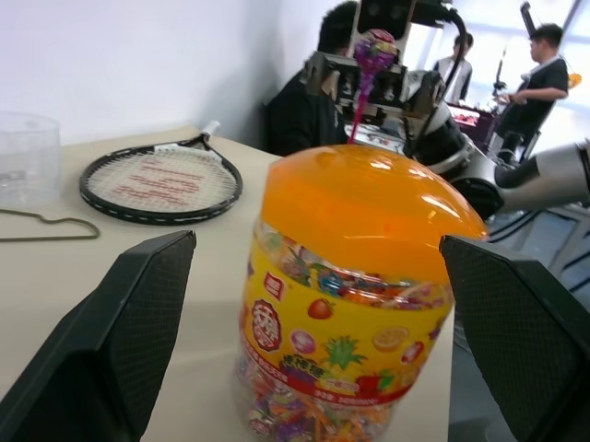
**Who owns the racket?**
I can't tell from the photo.

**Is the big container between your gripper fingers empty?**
No, it's full of candy.

**Please give distance of the jar at (355, 276) from pixel (513, 190). No need to be exact.**
12 inches.

**I'd like to know which is nearer the camera: the racket at (161, 182) or the jar at (355, 276).**
The jar.

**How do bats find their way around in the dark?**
Many bats use echolocation, making high-pitched sounds and listening for the echoes.

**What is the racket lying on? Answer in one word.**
Table

